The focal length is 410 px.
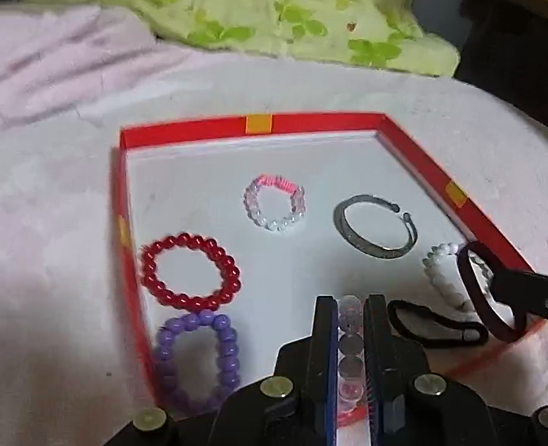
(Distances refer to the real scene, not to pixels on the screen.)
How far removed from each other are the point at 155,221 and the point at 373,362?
224 mm

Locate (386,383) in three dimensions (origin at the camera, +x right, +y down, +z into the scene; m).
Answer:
(0.023, 0.035, 0.080)

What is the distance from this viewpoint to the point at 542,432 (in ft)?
0.18

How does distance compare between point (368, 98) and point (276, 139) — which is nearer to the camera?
point (276, 139)

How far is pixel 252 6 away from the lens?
65.3 centimetres

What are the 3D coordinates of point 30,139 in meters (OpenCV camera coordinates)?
(-0.255, -0.080, 0.358)

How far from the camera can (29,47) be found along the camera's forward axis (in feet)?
1.28

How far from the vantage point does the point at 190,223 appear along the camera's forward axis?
287mm

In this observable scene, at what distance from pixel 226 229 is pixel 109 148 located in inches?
6.17

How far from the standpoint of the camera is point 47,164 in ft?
1.05

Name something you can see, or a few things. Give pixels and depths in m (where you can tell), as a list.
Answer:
- red tray (318, 122): 0.386 m
- black hair tie (434, 325)
- silver bangle (376, 234)
- red bead bracelet (191, 272)

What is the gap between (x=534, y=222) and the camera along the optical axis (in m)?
0.36

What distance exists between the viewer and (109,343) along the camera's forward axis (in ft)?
0.71

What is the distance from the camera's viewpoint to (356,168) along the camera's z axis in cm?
36.3

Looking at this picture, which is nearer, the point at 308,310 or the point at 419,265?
the point at 308,310

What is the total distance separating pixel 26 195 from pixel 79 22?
255 millimetres

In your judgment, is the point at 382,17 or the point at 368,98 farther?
the point at 382,17

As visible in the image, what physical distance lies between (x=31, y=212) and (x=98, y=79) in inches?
9.06
